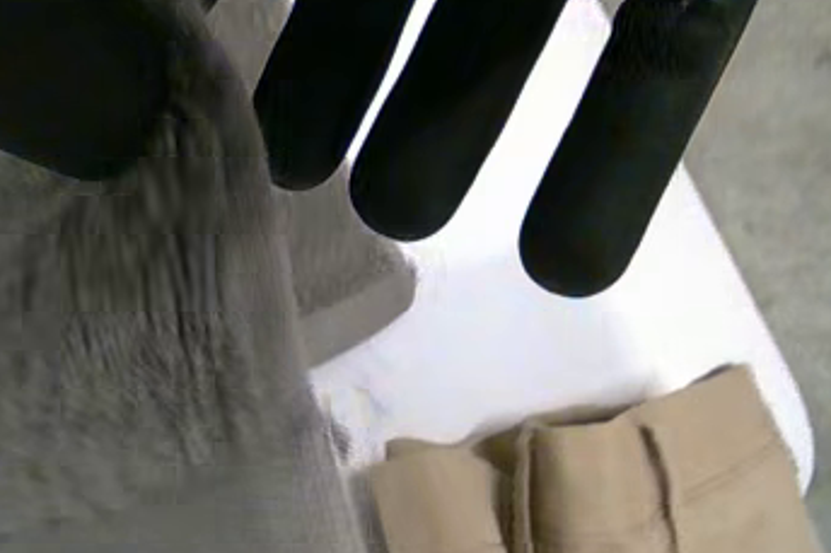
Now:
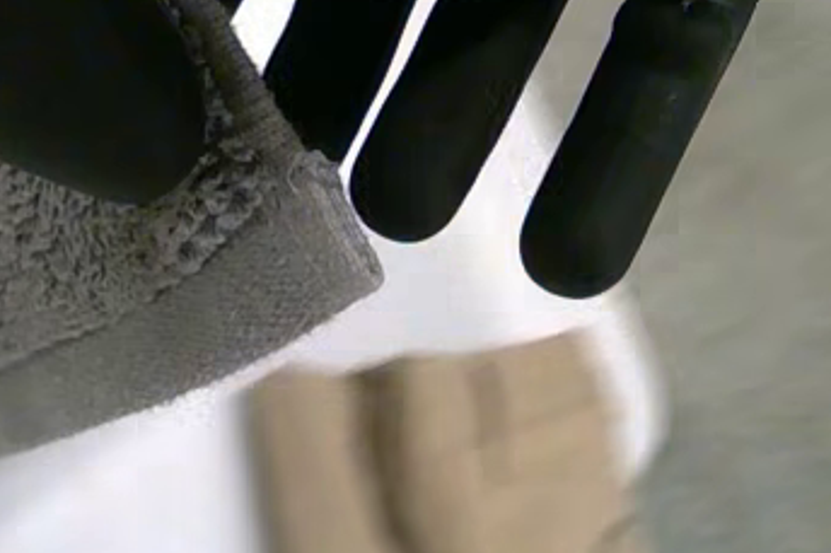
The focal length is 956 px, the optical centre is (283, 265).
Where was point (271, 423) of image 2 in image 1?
[389, 516]
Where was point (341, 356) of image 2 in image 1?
[458, 418]
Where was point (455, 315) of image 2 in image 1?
[580, 352]
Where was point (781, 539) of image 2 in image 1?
out of view
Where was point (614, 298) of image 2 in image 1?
[746, 311]
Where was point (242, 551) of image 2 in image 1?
out of view
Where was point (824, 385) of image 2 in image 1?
out of view
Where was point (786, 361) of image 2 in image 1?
out of view
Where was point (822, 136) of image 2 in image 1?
out of view
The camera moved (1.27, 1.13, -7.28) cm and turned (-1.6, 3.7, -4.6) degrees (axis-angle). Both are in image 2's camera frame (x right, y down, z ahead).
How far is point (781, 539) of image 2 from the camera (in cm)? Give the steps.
Match in image 1: out of view, so can't triangulate
Depth by eye ≈ 73.2 cm
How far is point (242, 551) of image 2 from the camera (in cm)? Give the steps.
Match in image 1: out of view, so can't triangulate
Depth by eye ≈ 37.9 cm
